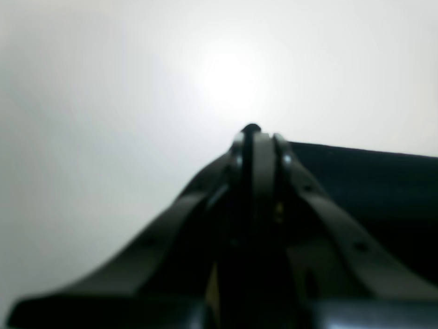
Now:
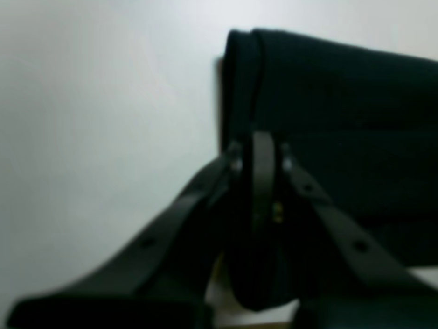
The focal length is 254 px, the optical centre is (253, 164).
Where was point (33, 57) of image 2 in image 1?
[105, 240]
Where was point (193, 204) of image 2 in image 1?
on the gripper
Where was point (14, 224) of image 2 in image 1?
out of view
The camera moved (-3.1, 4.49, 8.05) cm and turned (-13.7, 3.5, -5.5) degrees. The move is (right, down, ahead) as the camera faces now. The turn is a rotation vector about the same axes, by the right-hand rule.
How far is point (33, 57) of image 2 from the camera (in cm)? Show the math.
In image 1: (105, 240)
Lens distortion: small
Corrected for the turn = (105, 240) rotated by (13.7, -3.5, 5.5) degrees = (85, 164)
Disparity in y = 164 − 57 = 107 px
Pixels from centre = 164 − 164 = 0 px
Depth = (focal length × move down − pixels from centre × move ahead) / disparity = (254 × 4.49 − 0 × 8.05) / 107 = (1140.46 − 0) / 107 = 1140.46 / 107 = 10.7 cm
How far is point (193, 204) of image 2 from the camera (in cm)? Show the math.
In image 1: it moves with the camera, so can't triangulate
Depth ≈ 7.9 cm
